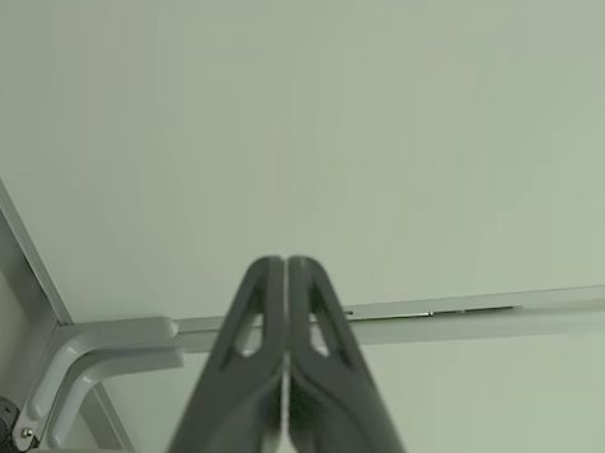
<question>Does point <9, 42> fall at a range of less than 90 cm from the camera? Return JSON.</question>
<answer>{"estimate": true}</answer>
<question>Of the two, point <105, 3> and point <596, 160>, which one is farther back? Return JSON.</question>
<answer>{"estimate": "point <596, 160>"}</answer>
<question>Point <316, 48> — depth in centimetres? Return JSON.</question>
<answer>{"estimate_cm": 66.1}</answer>
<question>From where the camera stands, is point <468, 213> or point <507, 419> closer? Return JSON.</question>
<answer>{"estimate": "point <468, 213>"}</answer>
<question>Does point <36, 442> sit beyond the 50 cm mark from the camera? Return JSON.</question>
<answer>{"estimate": true}</answer>
